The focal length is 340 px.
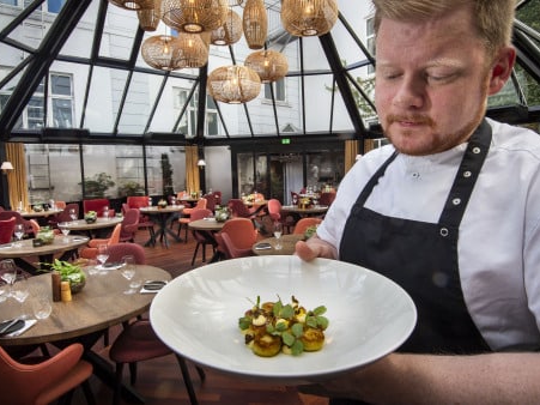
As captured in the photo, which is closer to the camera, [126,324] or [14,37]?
[126,324]

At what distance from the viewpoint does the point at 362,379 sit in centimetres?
62

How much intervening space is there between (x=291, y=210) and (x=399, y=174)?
692 centimetres

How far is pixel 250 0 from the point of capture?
4.10 meters

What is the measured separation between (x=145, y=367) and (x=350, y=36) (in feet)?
27.5

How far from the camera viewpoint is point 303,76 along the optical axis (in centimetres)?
1047

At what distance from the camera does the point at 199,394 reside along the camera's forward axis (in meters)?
2.78

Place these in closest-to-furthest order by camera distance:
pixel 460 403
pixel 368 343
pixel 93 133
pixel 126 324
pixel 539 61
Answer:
pixel 460 403, pixel 368 343, pixel 126 324, pixel 539 61, pixel 93 133

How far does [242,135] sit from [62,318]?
443 inches

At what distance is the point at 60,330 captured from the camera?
2.06 meters

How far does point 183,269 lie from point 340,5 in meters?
6.74

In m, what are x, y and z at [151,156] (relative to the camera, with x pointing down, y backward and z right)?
(-1.64, -12.34, -4.22)

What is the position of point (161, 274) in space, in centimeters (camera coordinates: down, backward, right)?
(63, -299, -94)

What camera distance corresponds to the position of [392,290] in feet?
2.75

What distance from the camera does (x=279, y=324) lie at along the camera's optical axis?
2.80 feet

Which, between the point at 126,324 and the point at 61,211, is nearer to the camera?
the point at 126,324

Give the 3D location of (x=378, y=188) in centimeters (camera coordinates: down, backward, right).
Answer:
(-4, -110, 35)

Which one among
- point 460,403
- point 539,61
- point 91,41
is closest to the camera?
point 460,403

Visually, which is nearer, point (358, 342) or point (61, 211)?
point (358, 342)

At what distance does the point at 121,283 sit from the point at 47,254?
2.50 m

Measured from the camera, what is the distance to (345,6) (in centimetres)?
787

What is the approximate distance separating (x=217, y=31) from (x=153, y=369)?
415cm

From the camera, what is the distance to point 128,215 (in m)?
7.08
